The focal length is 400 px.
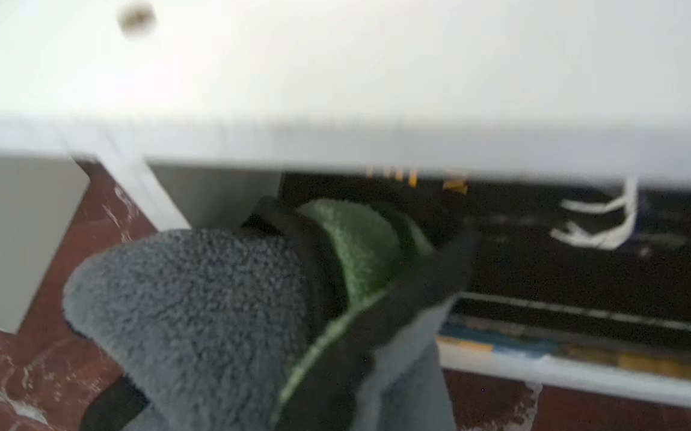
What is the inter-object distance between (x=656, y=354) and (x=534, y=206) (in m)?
0.055

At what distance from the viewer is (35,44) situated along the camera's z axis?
7.4 cm

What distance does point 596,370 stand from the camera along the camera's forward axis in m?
0.156

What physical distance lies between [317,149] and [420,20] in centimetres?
2.6

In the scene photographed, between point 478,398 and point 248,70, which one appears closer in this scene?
point 248,70

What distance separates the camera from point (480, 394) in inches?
10.85

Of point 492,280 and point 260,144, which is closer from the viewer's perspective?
point 260,144

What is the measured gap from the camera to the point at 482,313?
0.151 meters

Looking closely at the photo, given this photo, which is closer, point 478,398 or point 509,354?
point 509,354

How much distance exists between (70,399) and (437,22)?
0.342 metres

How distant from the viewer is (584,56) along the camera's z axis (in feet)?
0.194

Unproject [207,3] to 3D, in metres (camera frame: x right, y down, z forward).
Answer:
(-0.027, -0.039, 0.074)

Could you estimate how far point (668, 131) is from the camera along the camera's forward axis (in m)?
0.054

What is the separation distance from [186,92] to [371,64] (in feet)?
0.099

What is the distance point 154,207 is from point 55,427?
0.289m

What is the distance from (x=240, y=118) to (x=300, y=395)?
0.133 feet

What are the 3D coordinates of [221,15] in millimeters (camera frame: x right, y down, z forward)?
(-23, -35, 72)

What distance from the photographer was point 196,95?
0.062 m

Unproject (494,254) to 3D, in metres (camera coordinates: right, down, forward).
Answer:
(0.052, 0.013, 0.158)

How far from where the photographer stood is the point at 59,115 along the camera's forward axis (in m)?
0.063

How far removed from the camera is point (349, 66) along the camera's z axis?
0.062 meters

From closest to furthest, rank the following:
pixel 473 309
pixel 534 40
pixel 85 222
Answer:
pixel 534 40 < pixel 473 309 < pixel 85 222

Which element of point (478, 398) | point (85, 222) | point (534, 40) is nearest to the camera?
point (534, 40)
